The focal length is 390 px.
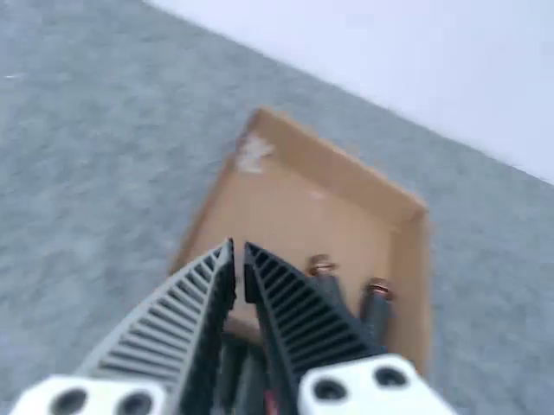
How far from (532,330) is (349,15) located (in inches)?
12.78

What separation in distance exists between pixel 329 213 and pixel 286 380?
23.4 centimetres

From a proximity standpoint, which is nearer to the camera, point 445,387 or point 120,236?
point 120,236

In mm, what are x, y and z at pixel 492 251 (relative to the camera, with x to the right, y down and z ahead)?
(209, 41, 380)

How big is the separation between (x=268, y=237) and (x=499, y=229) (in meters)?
0.272

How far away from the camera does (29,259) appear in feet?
0.659

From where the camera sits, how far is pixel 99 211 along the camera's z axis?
23.1 cm

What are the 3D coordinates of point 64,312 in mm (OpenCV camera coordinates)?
(-105, 52, 195)

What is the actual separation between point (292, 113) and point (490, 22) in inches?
7.69

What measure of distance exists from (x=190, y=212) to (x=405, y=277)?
16.3 centimetres

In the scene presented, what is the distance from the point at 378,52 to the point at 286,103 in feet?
0.350

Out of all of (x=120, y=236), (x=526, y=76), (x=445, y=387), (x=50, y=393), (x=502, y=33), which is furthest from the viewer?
(x=526, y=76)

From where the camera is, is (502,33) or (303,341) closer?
(303,341)

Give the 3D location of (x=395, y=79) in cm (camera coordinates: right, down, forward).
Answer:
(12.3, -13.4, 40.7)

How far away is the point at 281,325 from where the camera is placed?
9.3cm

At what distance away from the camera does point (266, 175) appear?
0.297 meters

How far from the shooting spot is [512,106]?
1.382 ft

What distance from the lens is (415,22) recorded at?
35.8cm

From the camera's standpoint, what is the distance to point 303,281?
0.106 m

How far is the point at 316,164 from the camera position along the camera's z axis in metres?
0.302

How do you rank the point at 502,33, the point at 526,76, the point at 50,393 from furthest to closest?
the point at 526,76 > the point at 502,33 > the point at 50,393

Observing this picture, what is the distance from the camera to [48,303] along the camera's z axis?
0.194m

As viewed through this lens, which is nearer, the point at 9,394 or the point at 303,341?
the point at 303,341
